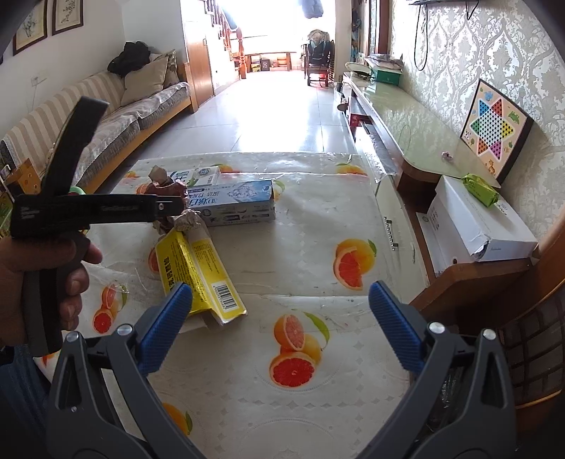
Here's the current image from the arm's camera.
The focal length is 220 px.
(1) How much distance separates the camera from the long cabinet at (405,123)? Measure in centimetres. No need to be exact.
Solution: 67 cm
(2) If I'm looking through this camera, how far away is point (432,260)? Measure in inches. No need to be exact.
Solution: 17 in
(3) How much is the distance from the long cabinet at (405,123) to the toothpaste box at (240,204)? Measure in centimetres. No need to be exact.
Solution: 75 cm
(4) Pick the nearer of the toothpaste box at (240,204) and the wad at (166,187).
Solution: the wad
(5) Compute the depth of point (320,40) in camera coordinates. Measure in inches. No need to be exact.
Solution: 87 in
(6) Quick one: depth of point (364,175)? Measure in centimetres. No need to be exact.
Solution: 36 cm
